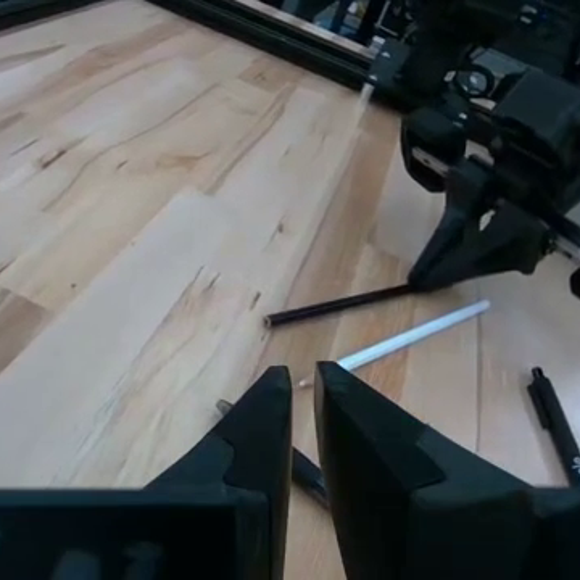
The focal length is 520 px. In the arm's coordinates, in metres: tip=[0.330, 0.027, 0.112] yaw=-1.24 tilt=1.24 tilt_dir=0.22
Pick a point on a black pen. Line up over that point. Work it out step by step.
Black pen: at (542, 389)
Going straight down, the gripper lands: below the picture
Gap right in the picture ≈ 0.201 m
Gap up in the picture ≈ 0.130 m
Picture right, in the arm's axes = (cos(yaw), sin(yaw)) = (cos(-1.24), sin(-1.24)) = (0.325, -0.946)
Picture up, in the arm's axes = (-sin(yaw), cos(yaw)) = (0.946, 0.325)
Move = gap right × picture right + gap up × picture up = 0.201 × (0.325, -0.946) + 0.130 × (0.946, 0.325) = (0.188, -0.148) m
Goal = tip + move = (0.330, 0.027) + (0.188, -0.148) = (0.518, -0.121) m
Length of the move = √(0.188² + (-0.148)²) = 0.239 m
Lined up before the move (within 0.02 m)? 0.239 ≥ 0.02, so no
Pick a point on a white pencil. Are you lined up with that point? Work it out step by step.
White pencil: at (410, 337)
Going straight down, the gripper lands: below the picture
Gap right in the picture ≈ 0.121 m
Gap up in the picture ≈ 0.153 m
Picture right, in the arm's axes = (cos(yaw), sin(yaw)) = (cos(-1.24), sin(-1.24)) = (0.325, -0.946)
Picture up, in the arm's axes = (-sin(yaw), cos(yaw)) = (0.946, 0.325)
Move = gap right × picture right + gap up × picture up = 0.121 × (0.325, -0.946) + 0.153 × (0.946, 0.325) = (0.184, -0.065) m
Goal = tip + move = (0.330, 0.027) + (0.184, -0.065) = (0.514, -0.038) m
Length of the move = √(0.184² + (-0.065)²) = 0.195 m
Lined up (within 0.02 m)? 0.195 ≥ 0.02, so no
